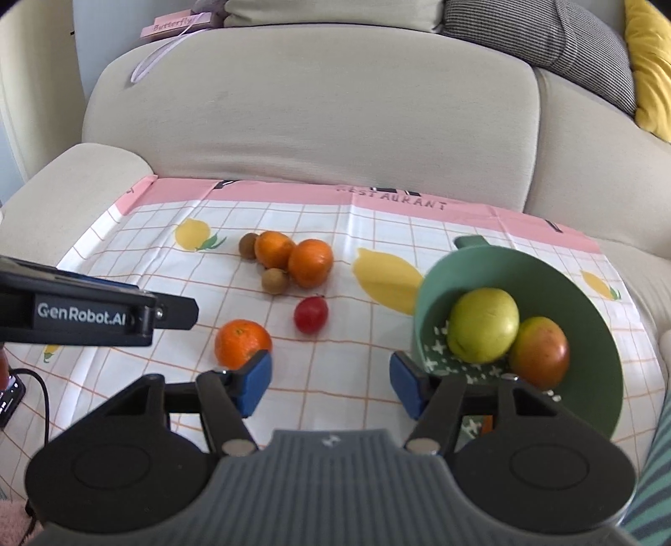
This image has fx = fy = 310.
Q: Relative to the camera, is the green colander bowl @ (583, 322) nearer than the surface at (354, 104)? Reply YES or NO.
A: YES.
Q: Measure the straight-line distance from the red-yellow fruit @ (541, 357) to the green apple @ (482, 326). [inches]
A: 2.5 in.
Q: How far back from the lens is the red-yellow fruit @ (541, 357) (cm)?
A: 21.6 cm.
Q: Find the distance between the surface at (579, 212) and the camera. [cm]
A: 48.2 cm.
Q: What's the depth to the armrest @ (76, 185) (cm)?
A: 42.4 cm.
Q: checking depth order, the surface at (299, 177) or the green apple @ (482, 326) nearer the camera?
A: The green apple @ (482, 326).
